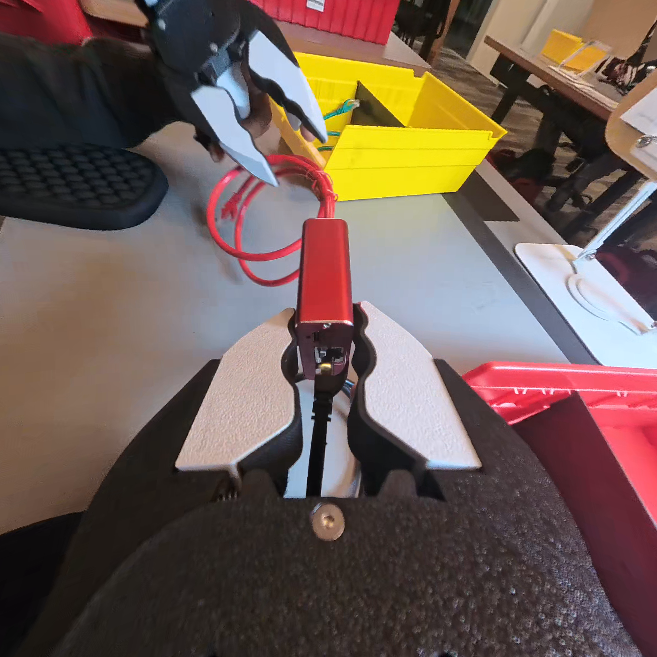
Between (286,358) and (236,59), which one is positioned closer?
(286,358)

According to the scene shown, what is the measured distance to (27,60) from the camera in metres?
0.256

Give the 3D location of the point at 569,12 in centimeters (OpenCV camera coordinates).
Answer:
(294.2, -385.8, 336.9)

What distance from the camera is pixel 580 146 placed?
1355 millimetres

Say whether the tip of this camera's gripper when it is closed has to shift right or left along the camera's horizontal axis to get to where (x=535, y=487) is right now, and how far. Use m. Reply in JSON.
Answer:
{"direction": "right", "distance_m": 0.044}

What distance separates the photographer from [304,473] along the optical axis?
20.2cm

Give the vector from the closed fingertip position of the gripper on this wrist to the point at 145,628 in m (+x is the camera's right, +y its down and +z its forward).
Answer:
(-0.025, 0.050, -0.106)

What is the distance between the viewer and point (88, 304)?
0.774ft

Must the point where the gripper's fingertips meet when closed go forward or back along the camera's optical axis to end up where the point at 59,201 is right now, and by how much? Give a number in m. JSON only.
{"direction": "forward", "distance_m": 0.120}

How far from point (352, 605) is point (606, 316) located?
1.666 ft

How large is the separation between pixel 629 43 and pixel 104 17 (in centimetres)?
210.2

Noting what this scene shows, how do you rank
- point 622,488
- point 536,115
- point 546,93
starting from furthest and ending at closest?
point 536,115 > point 546,93 > point 622,488

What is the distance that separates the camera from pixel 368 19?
67.9 cm

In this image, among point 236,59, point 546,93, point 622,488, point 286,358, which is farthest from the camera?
point 546,93

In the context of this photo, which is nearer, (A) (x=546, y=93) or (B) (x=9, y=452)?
(B) (x=9, y=452)

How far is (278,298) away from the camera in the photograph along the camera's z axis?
28.3 centimetres

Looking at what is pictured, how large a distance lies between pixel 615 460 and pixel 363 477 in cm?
16.0

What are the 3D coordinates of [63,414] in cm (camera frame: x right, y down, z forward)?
(-18.2, 5.9, 19.0)

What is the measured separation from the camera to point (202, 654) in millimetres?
36

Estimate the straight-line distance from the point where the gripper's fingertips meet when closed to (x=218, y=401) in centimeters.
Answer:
7.9

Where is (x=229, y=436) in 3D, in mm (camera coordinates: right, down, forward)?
(-25, 27, 68)

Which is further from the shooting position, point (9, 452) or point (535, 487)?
point (9, 452)

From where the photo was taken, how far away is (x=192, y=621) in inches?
1.54

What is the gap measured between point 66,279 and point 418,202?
457 mm

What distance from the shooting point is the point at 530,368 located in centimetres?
16.5

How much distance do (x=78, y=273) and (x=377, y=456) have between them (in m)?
0.310

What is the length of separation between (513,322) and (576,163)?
2468mm
